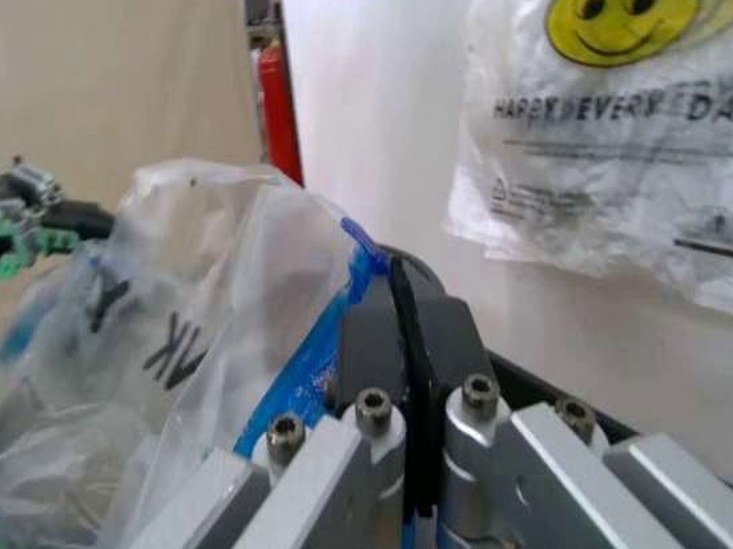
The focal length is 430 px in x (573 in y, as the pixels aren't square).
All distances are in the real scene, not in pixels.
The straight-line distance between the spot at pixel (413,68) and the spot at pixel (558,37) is 28 centimetres.
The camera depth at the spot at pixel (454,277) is 65 centimetres.
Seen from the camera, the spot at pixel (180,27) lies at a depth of 194 centimetres.
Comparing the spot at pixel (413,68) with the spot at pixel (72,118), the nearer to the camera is the spot at pixel (413,68).
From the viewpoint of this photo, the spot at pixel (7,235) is 27 centimetres away.
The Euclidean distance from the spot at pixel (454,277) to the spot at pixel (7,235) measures 53 centimetres.
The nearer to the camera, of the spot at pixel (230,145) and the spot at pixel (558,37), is the spot at pixel (558,37).
